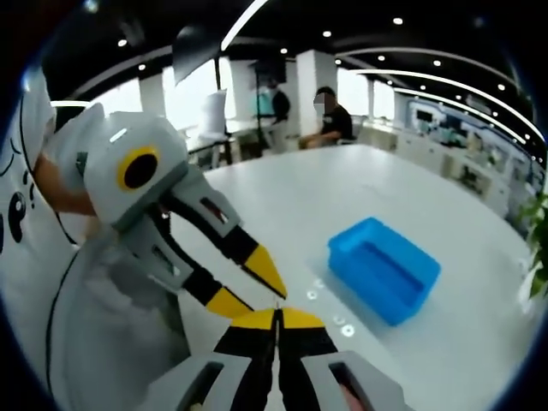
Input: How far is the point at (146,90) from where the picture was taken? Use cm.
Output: ~206.6 centimeters
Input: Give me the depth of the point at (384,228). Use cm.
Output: ~27.7 centimeters
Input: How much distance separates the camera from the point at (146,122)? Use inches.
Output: ~2.6 inches
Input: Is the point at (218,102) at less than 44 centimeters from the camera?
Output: no
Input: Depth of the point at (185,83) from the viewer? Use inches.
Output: ~92.2 inches
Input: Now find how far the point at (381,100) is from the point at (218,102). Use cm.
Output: ~540.5 centimeters
